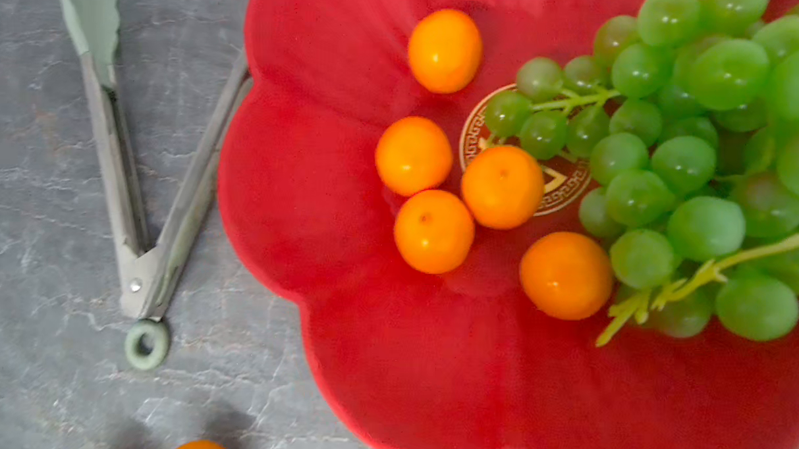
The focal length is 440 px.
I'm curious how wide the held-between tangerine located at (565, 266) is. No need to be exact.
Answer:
About 0.03 metres
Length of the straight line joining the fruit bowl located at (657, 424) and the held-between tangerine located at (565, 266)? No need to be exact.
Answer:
About 0.06 metres
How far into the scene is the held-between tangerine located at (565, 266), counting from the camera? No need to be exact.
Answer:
About 0.16 metres
